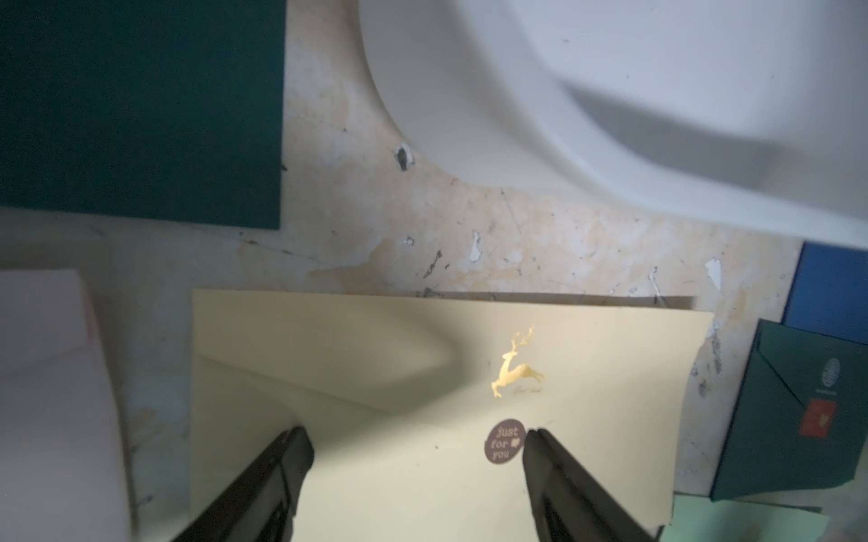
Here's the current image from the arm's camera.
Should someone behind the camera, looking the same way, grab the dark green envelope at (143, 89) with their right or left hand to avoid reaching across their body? left
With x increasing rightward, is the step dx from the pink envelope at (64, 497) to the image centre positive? yes
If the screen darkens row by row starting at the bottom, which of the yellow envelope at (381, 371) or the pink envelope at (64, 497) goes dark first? the pink envelope
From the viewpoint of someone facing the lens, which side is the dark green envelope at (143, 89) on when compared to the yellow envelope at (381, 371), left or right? right
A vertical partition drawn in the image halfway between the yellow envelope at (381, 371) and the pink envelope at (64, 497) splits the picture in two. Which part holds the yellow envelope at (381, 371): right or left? right
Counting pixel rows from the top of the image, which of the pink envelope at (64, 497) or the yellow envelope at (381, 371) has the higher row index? the pink envelope
